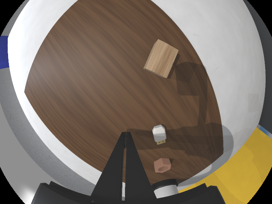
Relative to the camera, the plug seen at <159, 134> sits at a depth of 5.0 in.
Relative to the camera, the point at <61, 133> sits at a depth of 5.3 in.
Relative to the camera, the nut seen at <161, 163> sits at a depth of 5.7 in.
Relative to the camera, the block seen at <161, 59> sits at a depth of 3.4 in.
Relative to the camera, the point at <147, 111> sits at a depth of 4.9 in.
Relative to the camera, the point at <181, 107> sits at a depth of 4.9 in.
